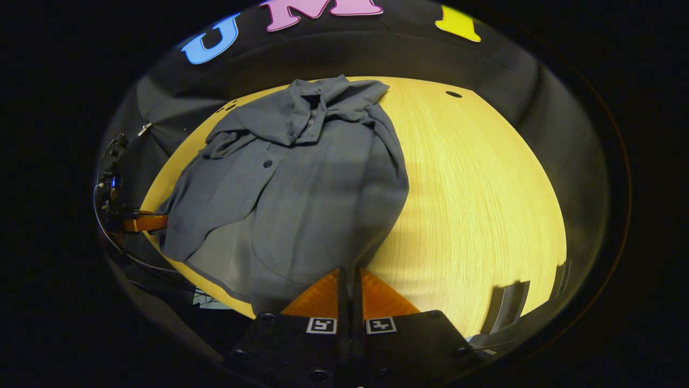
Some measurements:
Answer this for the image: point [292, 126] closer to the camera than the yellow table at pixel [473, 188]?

No

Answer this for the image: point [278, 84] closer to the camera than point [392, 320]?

No

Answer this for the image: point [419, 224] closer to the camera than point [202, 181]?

Yes

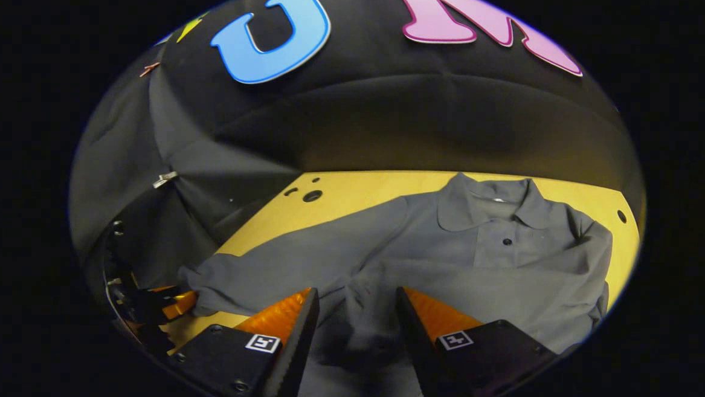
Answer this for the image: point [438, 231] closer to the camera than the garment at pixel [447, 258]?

No

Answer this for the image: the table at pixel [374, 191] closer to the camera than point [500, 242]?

No

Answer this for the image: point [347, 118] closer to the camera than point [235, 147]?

Yes

